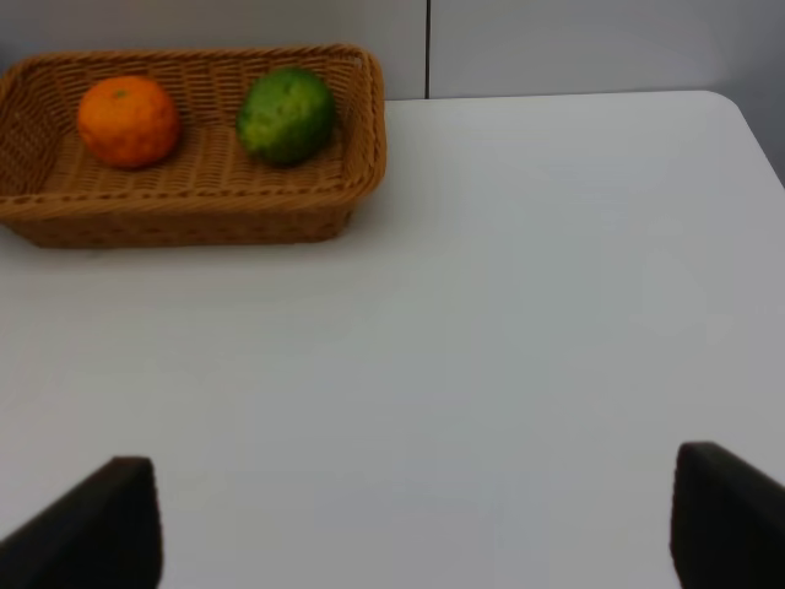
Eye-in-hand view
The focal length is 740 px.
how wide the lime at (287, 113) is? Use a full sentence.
The physical width of the lime at (287, 113) comes out to 7.0 centimeters.
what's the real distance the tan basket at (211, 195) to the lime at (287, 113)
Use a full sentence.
distance from the tan basket at (211, 195) to the lime at (287, 113) is roughly 10.7 centimeters
